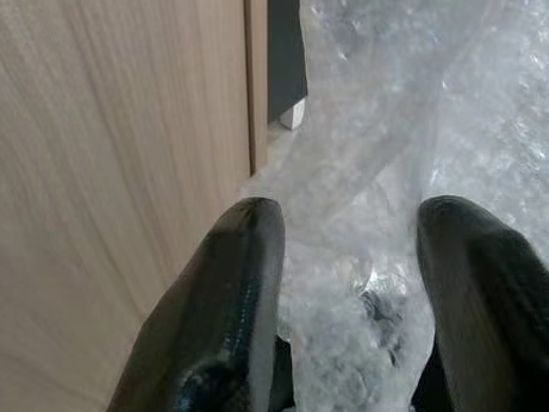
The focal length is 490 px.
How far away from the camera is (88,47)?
0.232 meters

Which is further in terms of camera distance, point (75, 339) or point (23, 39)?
point (75, 339)

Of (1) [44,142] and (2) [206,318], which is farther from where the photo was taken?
(1) [44,142]

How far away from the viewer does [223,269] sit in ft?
0.230

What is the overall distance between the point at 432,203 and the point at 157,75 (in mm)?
223

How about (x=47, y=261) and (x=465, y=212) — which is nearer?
(x=465, y=212)

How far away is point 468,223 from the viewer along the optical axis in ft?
0.250

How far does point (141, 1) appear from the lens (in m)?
0.241

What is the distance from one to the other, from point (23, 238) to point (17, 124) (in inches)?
2.75

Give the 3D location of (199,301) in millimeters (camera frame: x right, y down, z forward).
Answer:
(-10, 13, 66)

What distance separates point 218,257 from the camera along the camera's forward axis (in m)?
0.073

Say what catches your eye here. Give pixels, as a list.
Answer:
- wrap (359, 286)

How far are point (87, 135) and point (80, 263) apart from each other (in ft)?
0.312

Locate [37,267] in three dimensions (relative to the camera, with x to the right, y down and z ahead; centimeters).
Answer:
(-13.5, 3.5, 28.8)

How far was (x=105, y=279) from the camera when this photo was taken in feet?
1.147

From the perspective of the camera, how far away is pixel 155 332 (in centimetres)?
6.5

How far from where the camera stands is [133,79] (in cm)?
26.7
